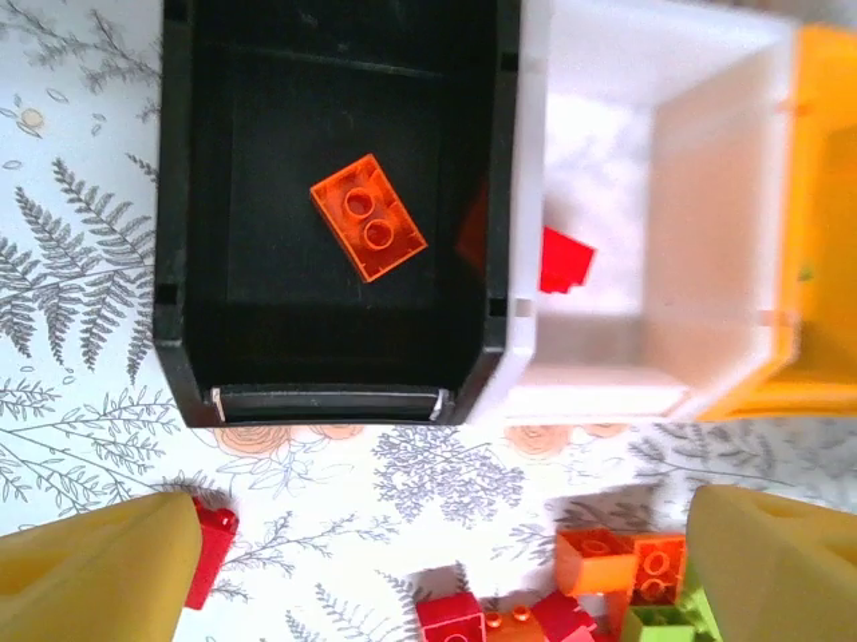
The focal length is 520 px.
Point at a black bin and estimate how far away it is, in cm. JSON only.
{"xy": [284, 90], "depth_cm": 24.2}
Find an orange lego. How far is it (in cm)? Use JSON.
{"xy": [596, 562], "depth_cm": 26.1}
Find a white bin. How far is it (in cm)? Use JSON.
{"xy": [679, 210], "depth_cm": 26.7}
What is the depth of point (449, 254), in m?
0.24
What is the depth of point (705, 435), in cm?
30.8
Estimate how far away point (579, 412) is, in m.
0.25
